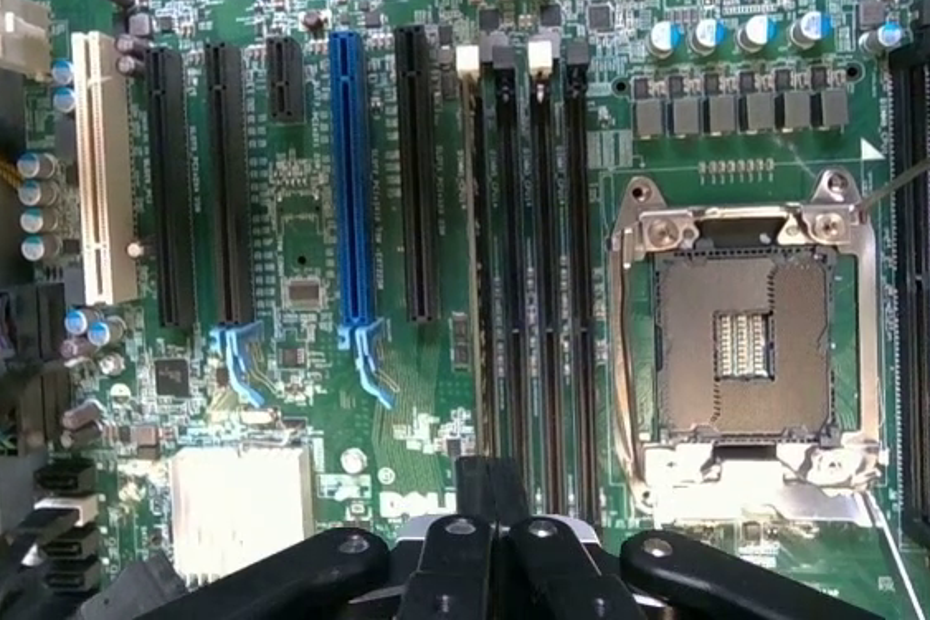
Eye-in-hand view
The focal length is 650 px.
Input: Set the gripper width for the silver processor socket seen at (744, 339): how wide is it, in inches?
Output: 3.0 inches
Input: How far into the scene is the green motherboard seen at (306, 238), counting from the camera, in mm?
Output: 212 millimetres
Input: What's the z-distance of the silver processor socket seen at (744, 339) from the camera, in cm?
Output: 19.6 centimetres
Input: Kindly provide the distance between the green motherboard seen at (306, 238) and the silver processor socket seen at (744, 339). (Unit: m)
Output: 0.140 metres
